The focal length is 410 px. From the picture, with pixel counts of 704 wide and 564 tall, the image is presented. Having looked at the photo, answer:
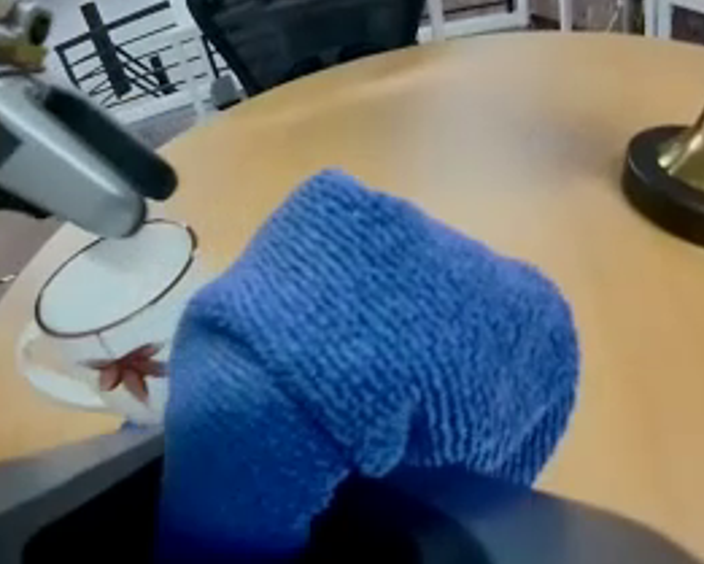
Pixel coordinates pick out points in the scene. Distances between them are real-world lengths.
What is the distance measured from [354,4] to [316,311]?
0.89 meters

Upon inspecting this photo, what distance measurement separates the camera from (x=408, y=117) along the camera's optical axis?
1.409 ft

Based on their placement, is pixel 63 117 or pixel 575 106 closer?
pixel 63 117

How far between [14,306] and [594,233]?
1.526 feet

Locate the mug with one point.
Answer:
(101,327)

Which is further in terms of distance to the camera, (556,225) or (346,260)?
(556,225)

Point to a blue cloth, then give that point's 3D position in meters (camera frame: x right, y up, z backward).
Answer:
[362,360], at (0.002, -0.013, -0.069)

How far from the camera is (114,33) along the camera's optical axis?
2906 millimetres

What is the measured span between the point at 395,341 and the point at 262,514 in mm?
41

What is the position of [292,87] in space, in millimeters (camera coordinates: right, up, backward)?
(-83, 306, -595)

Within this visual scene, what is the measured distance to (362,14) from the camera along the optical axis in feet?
2.57

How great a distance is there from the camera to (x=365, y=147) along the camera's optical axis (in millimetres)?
396

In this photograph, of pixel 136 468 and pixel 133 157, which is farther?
pixel 133 157

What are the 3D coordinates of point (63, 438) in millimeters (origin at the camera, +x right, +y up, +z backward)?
(-158, -97, -190)

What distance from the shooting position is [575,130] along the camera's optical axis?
0.35 meters

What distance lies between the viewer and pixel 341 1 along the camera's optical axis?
72.7 centimetres

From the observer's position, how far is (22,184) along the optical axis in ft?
0.42

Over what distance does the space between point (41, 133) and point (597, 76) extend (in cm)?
55.4

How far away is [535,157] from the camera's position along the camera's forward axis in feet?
1.09
